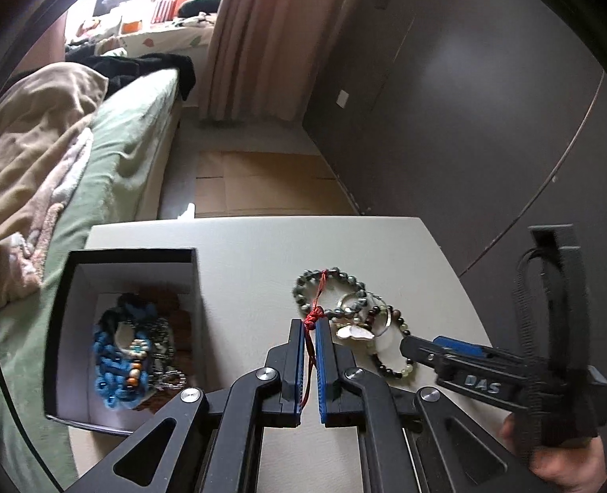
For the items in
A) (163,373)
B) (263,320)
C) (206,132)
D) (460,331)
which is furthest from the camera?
(206,132)

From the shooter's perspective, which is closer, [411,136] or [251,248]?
[251,248]

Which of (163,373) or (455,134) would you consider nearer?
(163,373)

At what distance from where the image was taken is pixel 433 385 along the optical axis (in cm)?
17.9

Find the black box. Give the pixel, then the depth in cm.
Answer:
(128,257), 13.3 cm

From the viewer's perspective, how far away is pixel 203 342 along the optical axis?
0.531 ft

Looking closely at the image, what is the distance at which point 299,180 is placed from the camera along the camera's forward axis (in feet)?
3.632

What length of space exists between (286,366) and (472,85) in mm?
812

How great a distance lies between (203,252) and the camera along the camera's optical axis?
21.3cm

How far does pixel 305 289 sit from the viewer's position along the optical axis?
0.217m

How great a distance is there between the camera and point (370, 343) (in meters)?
0.195

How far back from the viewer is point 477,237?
1.777 ft

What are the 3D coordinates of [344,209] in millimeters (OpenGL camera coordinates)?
(181, 166, -1057)

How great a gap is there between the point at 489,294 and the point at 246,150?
1.207 metres

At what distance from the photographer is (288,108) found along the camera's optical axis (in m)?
1.371

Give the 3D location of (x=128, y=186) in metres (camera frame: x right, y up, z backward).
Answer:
(-0.320, 0.116, -0.353)

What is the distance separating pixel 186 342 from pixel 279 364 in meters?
0.093

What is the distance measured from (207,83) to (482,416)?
159.2cm
